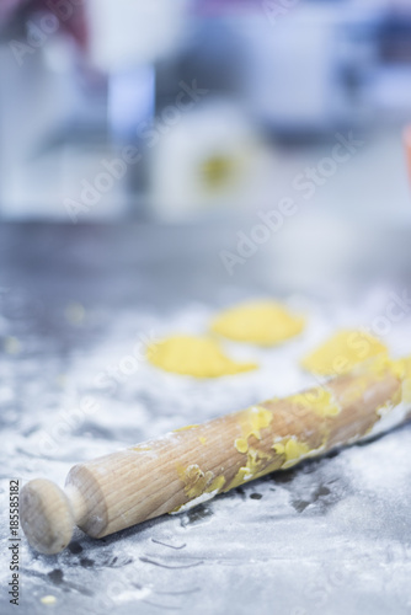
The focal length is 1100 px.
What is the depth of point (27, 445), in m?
0.848
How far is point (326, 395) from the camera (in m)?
0.839
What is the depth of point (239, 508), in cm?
79.7
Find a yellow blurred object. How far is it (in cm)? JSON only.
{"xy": [195, 357], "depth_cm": 94.0}
